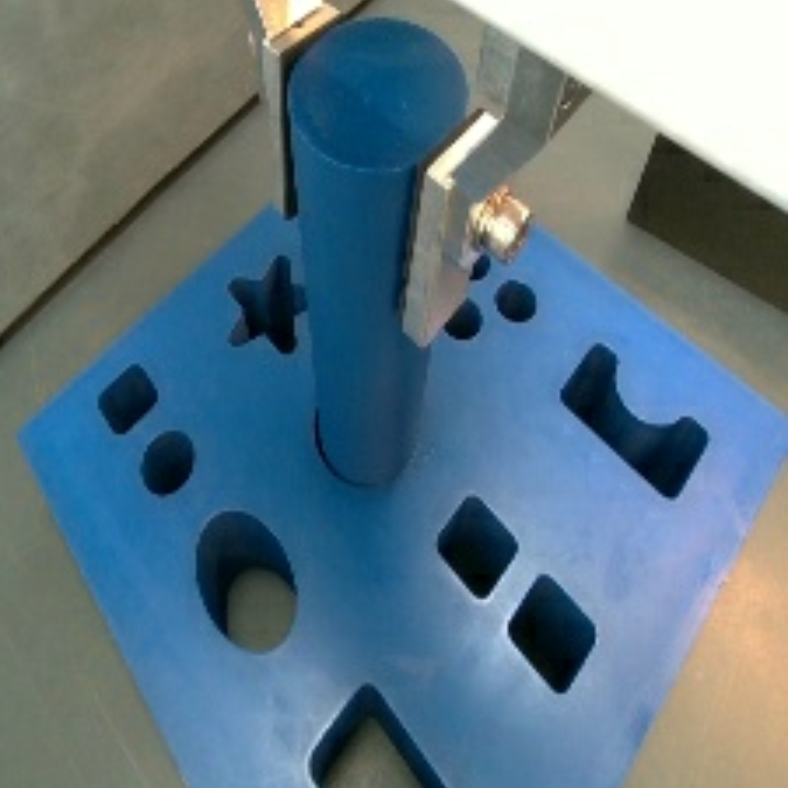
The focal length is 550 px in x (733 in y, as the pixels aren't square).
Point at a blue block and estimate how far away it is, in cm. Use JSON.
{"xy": [516, 611], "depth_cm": 19.1}
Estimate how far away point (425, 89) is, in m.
0.12
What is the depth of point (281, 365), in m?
0.24
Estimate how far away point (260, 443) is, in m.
0.22
